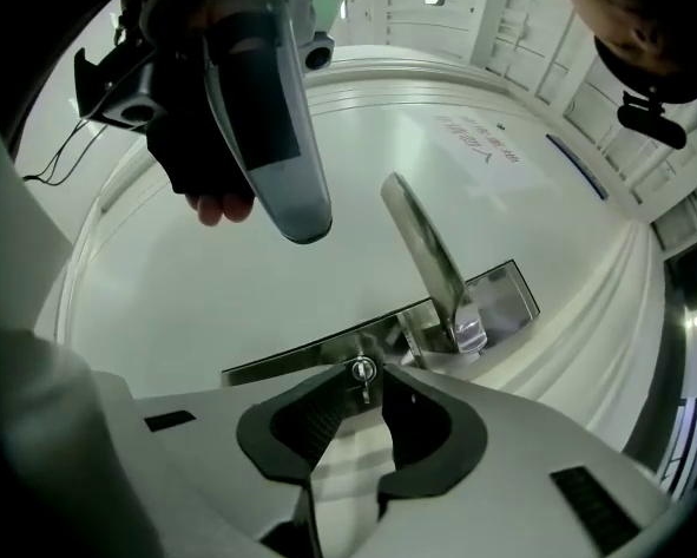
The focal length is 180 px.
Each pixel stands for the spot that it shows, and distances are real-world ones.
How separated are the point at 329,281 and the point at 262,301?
7.1 cm

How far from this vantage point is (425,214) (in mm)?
108

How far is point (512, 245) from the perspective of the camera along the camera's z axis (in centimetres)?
16.4

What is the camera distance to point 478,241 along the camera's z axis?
0.559 feet

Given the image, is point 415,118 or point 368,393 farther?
point 415,118

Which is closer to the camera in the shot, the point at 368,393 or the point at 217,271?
the point at 368,393

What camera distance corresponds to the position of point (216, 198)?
79mm

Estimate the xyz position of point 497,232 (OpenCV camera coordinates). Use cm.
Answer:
(17.8, -5.6, 17.2)

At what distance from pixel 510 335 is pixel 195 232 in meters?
0.409

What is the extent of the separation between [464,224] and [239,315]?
265mm

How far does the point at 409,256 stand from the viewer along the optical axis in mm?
171

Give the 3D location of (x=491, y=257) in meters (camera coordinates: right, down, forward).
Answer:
(0.156, -0.024, 0.162)

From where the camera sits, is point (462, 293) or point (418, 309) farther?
point (418, 309)

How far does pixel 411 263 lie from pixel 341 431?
0.163m

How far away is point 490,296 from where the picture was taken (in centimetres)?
14.3

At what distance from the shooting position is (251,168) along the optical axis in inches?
2.03

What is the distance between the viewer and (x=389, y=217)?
0.620 feet
